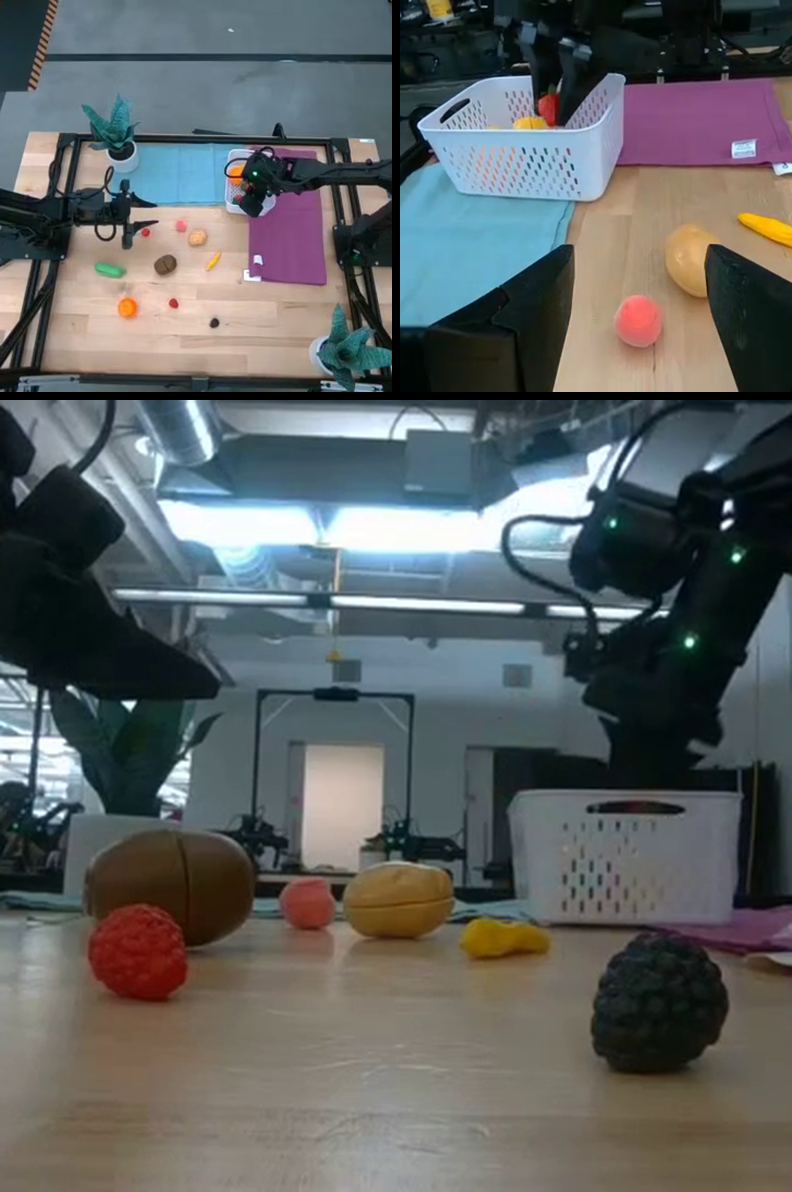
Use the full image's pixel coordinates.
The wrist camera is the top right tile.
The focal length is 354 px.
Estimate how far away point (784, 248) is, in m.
0.281
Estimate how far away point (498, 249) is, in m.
0.310
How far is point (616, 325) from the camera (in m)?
0.225
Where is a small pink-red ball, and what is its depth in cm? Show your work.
Pixel: (639, 320)
Endpoints: (639, 295), (639, 347)
Apparent span = 347 - 295 = 52 px
Actual span ≈ 3.1 cm
Distance = focal length · actual span / apparent span = 354 · 3.1 / 52 = 21.1 cm
